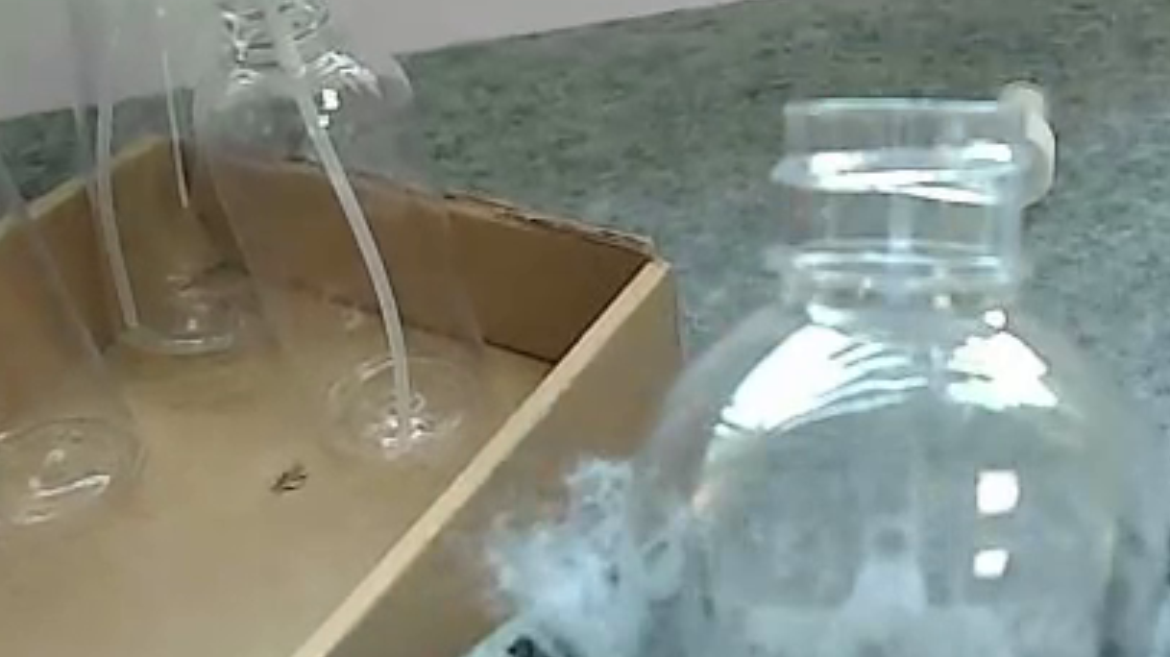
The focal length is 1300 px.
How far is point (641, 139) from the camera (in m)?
0.392
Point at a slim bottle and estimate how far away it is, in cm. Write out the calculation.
Position in the image: (315, 145)
Opposite edges: (198, 126), (396, 65)
Apparent size = sqrt((396 - 198)^2 + (126 - 65)^2) = 207 px
True size: about 3.8 cm
Depth = focal length * true size / apparent size = 1300 * 3.8 / 207 = 23.9 cm
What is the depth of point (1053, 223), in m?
0.348
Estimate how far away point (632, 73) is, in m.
0.422
